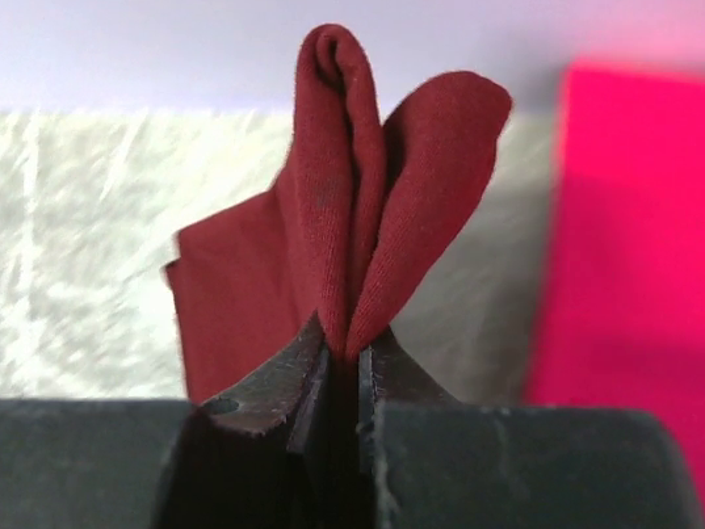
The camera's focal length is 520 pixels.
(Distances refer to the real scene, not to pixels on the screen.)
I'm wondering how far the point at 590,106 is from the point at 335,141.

Estimated: 16.6 centimetres.

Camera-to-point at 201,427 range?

Roughly 3.8 centimetres.

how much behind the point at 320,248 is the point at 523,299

Just about 16.0 centimetres.

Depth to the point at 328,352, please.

Its depth is about 10.5 centimetres.

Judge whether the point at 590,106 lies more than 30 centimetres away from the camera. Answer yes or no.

no

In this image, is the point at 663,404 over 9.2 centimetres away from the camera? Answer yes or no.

yes

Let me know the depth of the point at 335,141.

It's 11.9 centimetres away.

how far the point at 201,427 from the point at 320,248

Estimated: 7.8 centimetres.

